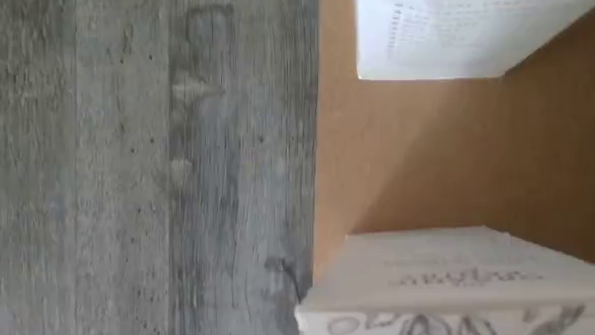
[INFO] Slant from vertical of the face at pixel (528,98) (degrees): 88
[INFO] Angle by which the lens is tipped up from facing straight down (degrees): 5
